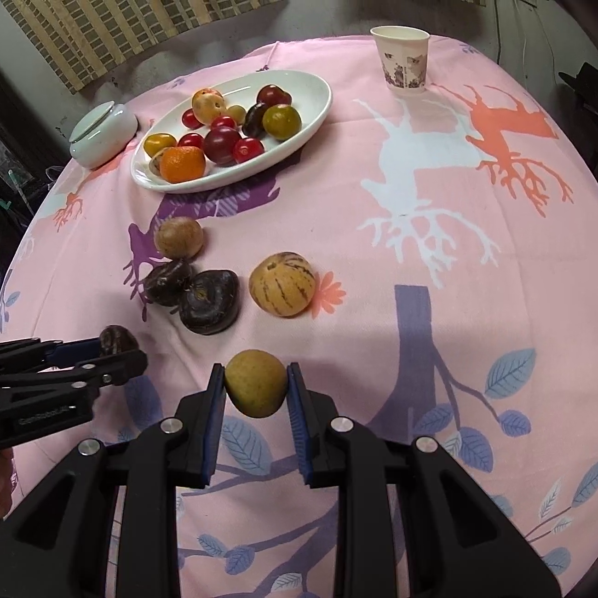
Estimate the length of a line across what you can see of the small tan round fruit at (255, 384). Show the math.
Real span: about 2.9 cm
Endpoints: (255, 349), (255, 417)
Span in the image = 417 - 349 = 68 px
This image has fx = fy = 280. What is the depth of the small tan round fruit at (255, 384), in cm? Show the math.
Distance = focal length * real span / span in the image = 280 * 2.9 / 68 = 11.9 cm
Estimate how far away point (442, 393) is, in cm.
13.5
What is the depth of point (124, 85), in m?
0.835
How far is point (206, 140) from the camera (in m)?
0.251
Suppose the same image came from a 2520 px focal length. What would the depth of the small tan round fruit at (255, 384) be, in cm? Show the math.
Distance = focal length * real span / span in the image = 2520 * 2.9 / 68 = 107.5 cm
